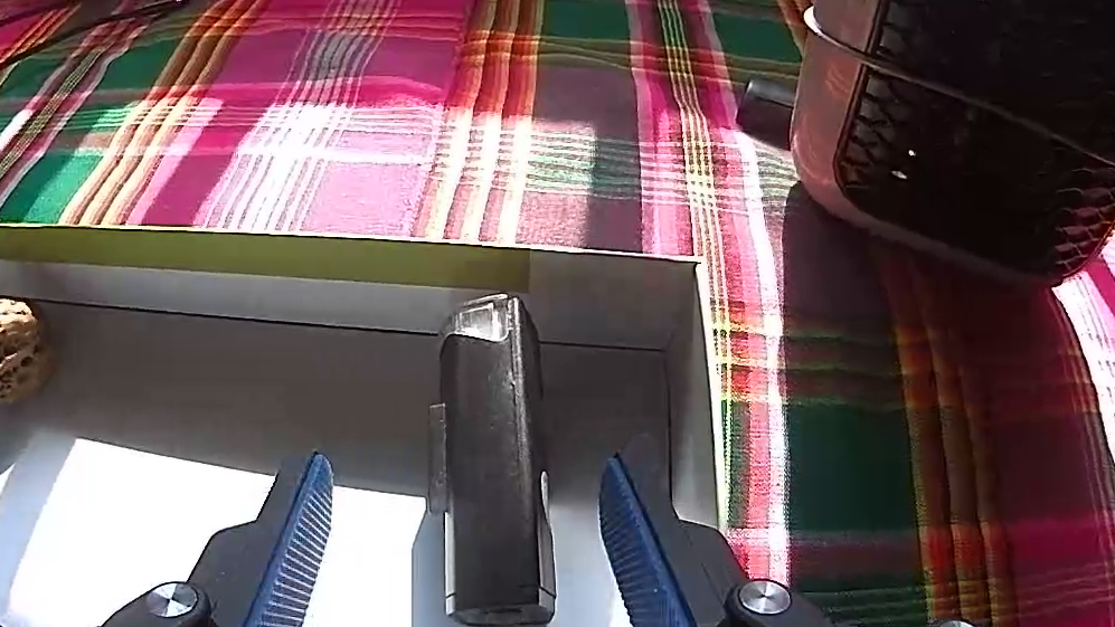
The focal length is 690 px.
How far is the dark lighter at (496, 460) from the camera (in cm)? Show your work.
Real span ~ 2.2 cm
Edge pixels: (431, 465), (542, 458)
Span in pixels = sqrt((542 - 431)**2 + (465 - 458)**2) = 111 px
Depth = focal length * real span / span in pixels = 690 * 2.2 / 111 = 13.7 cm
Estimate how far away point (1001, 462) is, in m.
0.14
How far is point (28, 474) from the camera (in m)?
0.16
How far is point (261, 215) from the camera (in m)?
0.21
